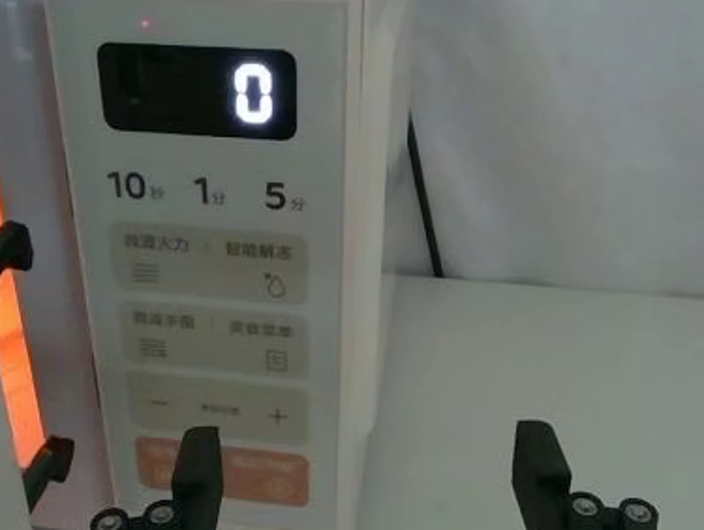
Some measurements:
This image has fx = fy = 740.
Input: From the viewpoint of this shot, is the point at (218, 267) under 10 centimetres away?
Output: Nope.
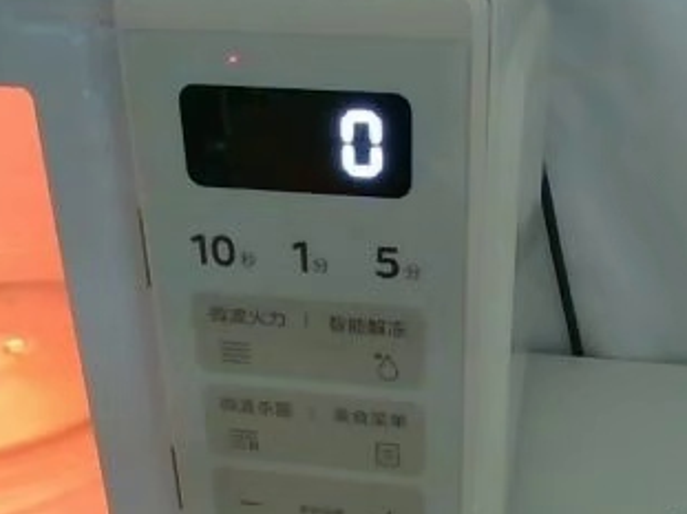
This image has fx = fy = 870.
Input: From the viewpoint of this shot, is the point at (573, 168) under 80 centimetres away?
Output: Yep.
